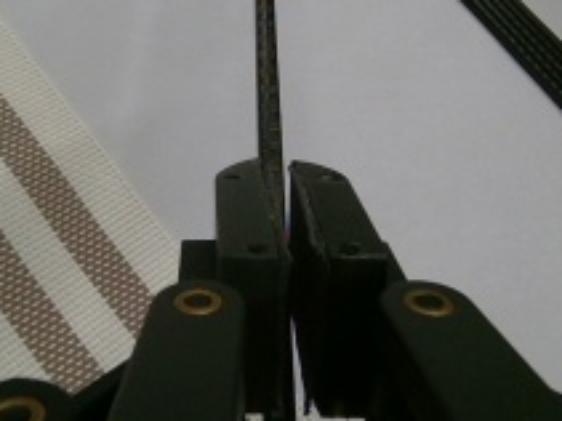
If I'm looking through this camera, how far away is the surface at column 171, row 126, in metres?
Around 0.178 metres.
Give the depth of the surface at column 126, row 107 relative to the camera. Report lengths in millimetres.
Around 174 millimetres.
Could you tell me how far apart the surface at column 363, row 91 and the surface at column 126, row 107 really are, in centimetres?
Around 8.6 centimetres, point to point.
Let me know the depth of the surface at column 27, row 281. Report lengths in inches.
5.8 inches or so.
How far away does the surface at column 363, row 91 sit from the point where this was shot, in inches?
I'd say 8.3 inches.
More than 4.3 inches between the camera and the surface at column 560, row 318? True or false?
True.
